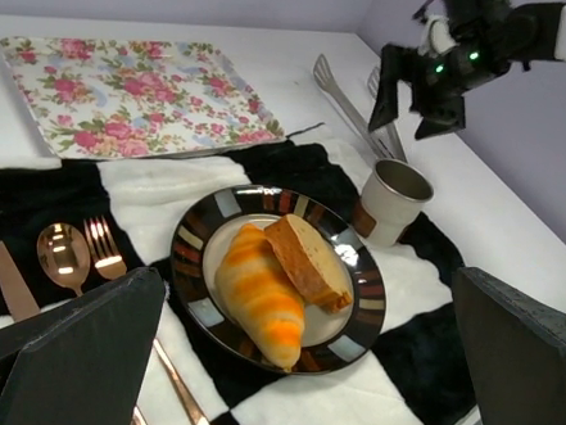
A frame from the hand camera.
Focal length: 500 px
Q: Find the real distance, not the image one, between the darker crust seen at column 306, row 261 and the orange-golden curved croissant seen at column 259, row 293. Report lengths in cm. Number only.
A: 4.8
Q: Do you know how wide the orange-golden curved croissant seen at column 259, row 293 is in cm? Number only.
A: 6.0
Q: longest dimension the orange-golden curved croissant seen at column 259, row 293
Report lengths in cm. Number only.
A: 12.3
